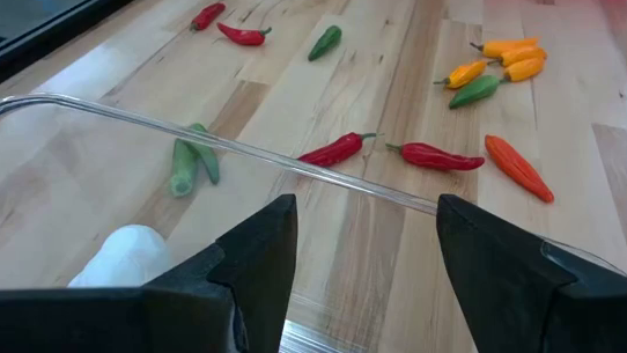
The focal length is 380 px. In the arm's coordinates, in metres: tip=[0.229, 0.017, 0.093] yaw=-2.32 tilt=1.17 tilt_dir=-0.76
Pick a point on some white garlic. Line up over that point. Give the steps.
White garlic: pixel (122, 255)
Going straight down, the gripper lands at: (345, 345)
Error right in the picture ≈ -0.094 m
Error up in the picture ≈ 0.013 m
Picture right, in the arm's axes = (cos(yaw), sin(yaw)) = (cos(-2.32), sin(-2.32)) = (-0.681, -0.732)
Picture up, in the arm's axes = (-sin(yaw), cos(yaw)) = (0.732, -0.681)
Move = error right × picture right + error up × picture up = -0.094 × (-0.681, -0.732) + 0.013 × (0.732, -0.681) = (0.074, 0.060) m
New position = tip + move = (0.229, 0.017) + (0.074, 0.060) = (0.303, 0.077) m
Distance to move = √(0.074² + 0.060²) = 0.095 m
Lined up before moving (within 0.02 m)? 0.095 ≥ 0.02, so no
